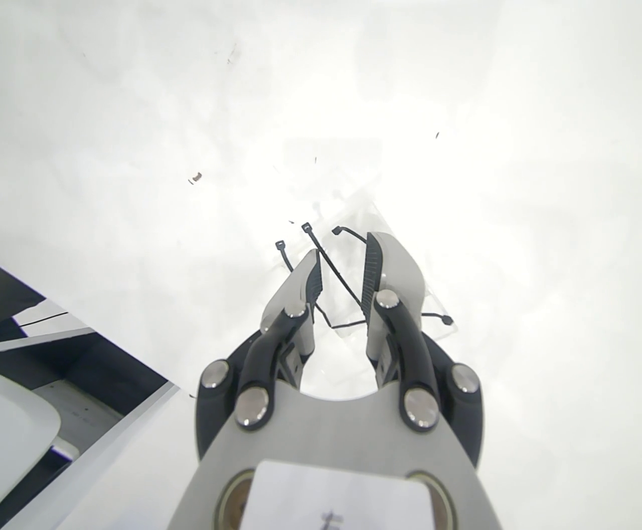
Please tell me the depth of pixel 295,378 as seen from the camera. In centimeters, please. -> 8.0 cm
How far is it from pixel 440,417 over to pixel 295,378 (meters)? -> 0.048 m
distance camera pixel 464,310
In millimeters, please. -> 171 mm
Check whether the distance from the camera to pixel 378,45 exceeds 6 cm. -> Yes
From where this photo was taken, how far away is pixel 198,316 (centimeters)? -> 20.3 cm
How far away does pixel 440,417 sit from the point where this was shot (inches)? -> 2.3 in
